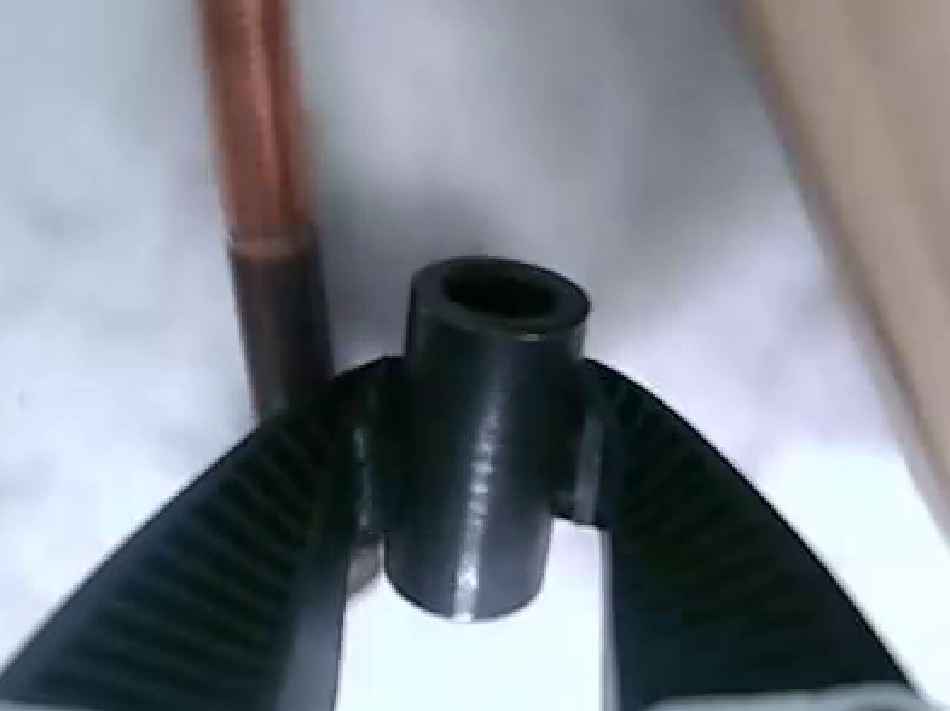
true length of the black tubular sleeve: 1.6 inches
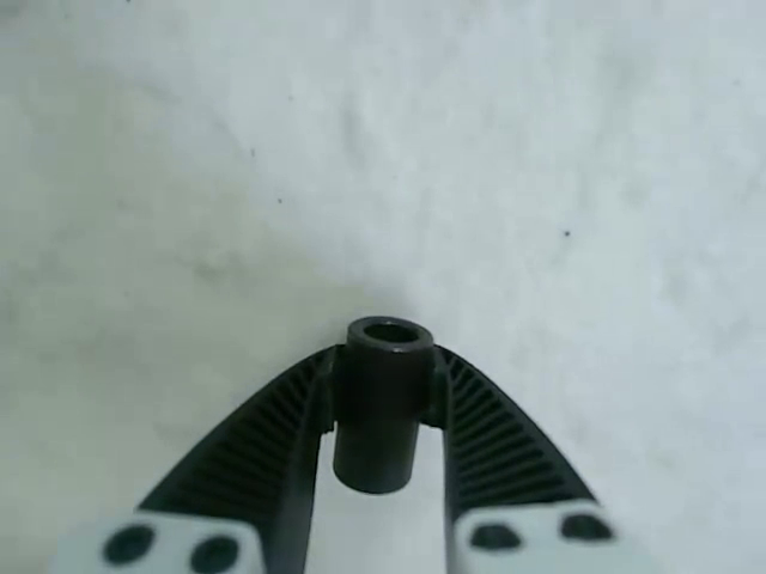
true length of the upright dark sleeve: 1.5 inches
